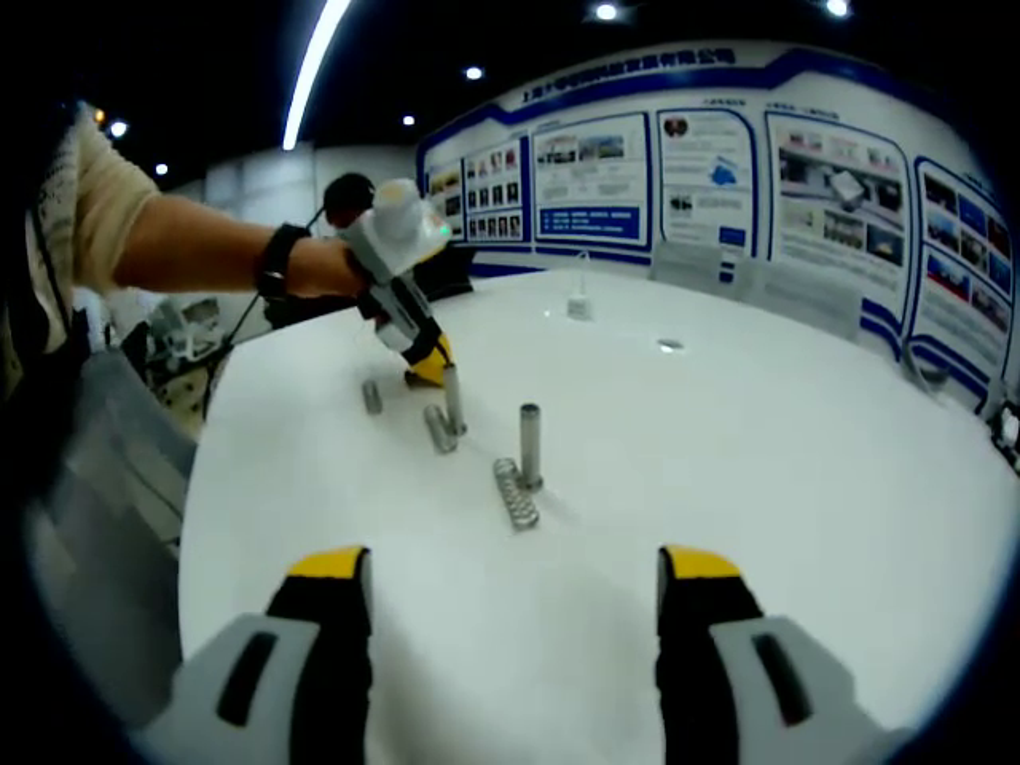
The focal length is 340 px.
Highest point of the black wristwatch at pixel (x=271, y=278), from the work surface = 18.0cm
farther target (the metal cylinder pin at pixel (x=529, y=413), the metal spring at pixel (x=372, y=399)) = The metal spring
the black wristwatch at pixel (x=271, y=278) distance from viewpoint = 21.8cm
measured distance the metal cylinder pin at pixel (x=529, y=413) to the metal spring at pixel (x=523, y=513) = 5.7cm
